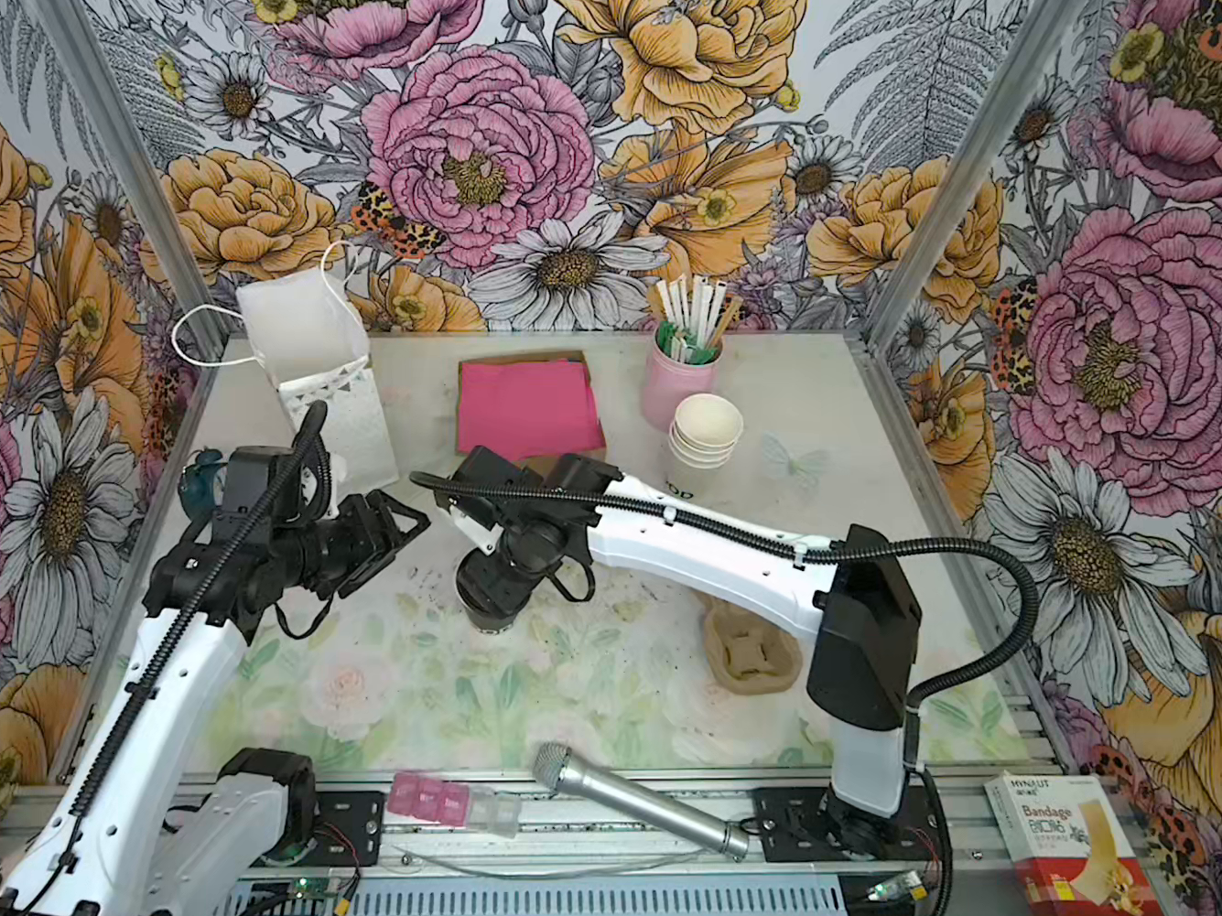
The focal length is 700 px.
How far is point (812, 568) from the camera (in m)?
0.483
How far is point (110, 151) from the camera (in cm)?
94.7
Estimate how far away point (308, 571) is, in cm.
62.3
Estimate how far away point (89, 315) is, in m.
0.911
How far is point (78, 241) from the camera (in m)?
0.890
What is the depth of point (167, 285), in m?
1.119
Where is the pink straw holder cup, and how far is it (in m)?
(676, 370), 0.995 m
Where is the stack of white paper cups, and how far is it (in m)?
(704, 430), 0.950 m
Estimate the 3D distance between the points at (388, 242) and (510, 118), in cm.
28.7
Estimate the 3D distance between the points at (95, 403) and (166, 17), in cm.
49.8
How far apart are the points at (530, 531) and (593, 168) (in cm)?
64.9
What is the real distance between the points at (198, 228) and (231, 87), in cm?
25.6
